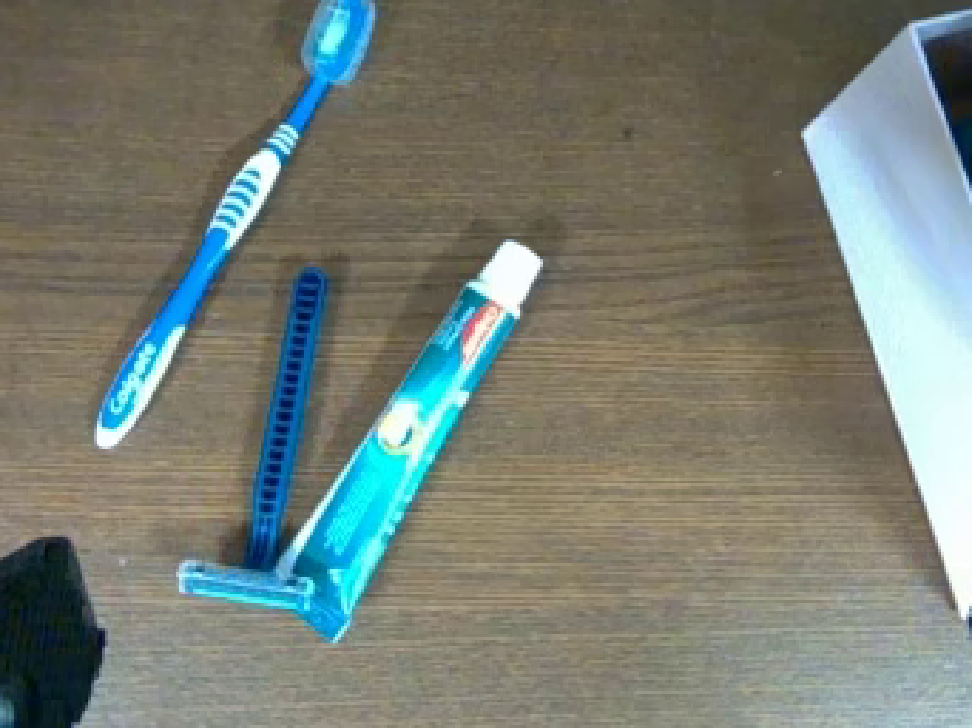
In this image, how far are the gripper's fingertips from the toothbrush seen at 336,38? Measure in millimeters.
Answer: roughly 279 mm
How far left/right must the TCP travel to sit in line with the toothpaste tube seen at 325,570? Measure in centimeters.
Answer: 7.2 cm left
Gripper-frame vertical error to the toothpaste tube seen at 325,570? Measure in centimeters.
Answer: 15.3 cm down
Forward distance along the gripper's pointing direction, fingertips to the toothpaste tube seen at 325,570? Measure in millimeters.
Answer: roughly 156 mm
